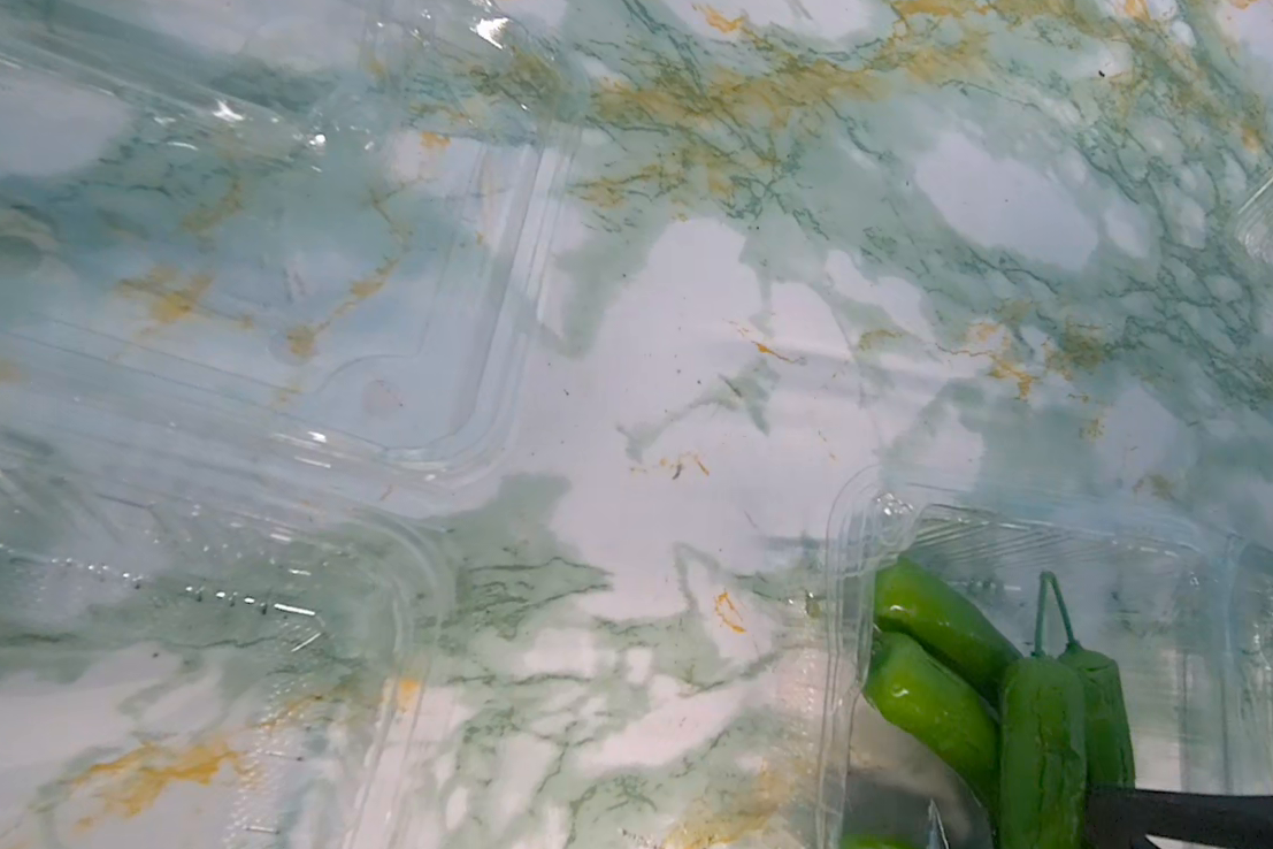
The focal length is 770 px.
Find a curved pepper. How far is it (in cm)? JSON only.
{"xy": [919, 609], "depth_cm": 21.9}
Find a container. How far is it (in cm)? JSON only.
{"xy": [1218, 624], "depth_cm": 30.4}
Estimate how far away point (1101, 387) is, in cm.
29.2
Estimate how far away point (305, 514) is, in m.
0.17
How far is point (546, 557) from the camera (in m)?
0.20
